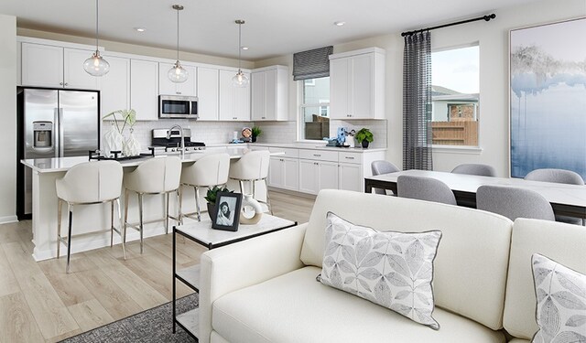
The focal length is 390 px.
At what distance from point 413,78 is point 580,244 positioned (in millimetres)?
4522

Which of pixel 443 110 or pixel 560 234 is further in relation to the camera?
pixel 443 110

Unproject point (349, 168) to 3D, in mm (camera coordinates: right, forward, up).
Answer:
(850, 5910, 41)

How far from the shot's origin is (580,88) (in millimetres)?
4082

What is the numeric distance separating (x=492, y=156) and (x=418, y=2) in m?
2.09

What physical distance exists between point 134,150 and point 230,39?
9.62 feet

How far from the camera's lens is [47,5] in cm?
446

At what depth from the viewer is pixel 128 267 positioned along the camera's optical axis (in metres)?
3.30

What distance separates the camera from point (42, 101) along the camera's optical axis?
5.05 m

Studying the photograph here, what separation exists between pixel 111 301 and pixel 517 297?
2.45 meters

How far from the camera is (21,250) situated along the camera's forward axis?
12.3 feet

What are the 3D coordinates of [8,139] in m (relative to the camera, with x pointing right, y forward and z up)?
(-3.50, 4.82, 0.39)

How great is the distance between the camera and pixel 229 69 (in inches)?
296

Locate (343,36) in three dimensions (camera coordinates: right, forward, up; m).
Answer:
(0.78, 5.98, 2.07)

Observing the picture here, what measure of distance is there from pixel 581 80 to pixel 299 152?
3.94m

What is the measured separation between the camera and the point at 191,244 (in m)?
3.95

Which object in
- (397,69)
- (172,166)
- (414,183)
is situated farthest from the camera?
(397,69)

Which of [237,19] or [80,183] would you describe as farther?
[237,19]

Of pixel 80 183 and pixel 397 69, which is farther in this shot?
pixel 397 69

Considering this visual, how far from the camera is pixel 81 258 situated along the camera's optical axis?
3525mm

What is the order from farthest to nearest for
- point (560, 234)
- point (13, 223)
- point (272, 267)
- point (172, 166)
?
point (13, 223) → point (172, 166) → point (272, 267) → point (560, 234)

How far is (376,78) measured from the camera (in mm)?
5793

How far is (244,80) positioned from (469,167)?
2961 millimetres
